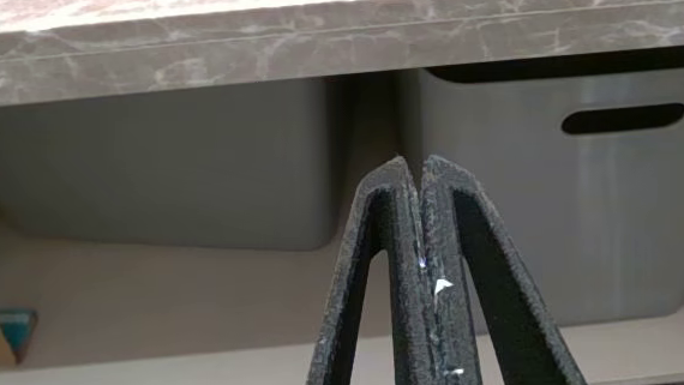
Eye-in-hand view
Of the grey tubs seen at (x=615, y=160) and the spot at pixel (x=327, y=91), which lies nearer to the camera? grey tubs seen at (x=615, y=160)
Of the spot at pixel (x=636, y=209) and the spot at pixel (x=395, y=20), which lies nearer to the camera? spot at pixel (x=395, y=20)
Of the spot at pixel (x=669, y=161) and the spot at pixel (x=270, y=89), which lies nearer to the camera? spot at pixel (x=669, y=161)
